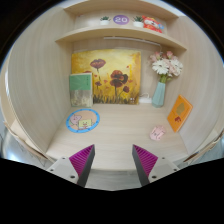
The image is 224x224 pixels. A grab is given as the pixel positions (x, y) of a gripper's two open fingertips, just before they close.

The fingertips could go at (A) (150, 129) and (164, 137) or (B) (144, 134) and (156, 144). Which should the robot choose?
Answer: A

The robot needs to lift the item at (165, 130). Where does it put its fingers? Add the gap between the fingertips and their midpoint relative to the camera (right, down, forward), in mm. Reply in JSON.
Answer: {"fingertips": [[152, 128], [163, 137]], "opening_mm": 84, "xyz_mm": [246, 115, 415]}

